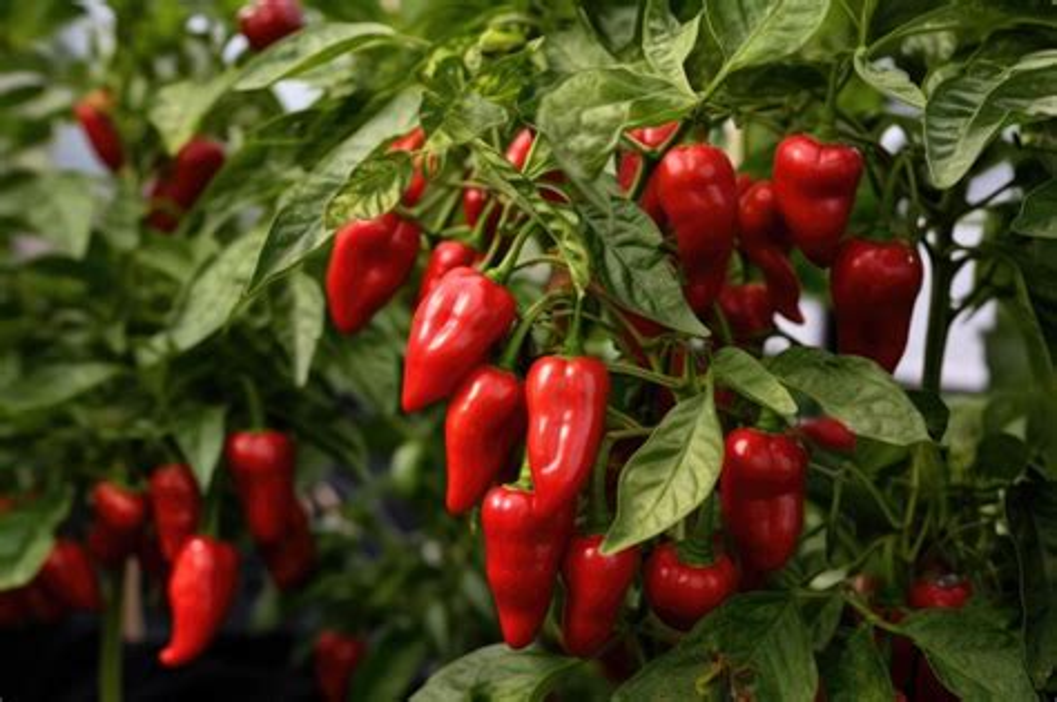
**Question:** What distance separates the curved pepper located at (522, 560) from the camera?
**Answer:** 42.6 inches

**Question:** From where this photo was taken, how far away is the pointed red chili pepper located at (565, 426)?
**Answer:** 41.1 inches

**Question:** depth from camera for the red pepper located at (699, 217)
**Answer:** 43.6 inches

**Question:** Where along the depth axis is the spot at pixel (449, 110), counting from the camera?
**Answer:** 42.5 inches

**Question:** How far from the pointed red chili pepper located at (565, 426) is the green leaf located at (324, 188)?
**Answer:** 7.7 inches

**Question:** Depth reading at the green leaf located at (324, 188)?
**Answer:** 44.9 inches

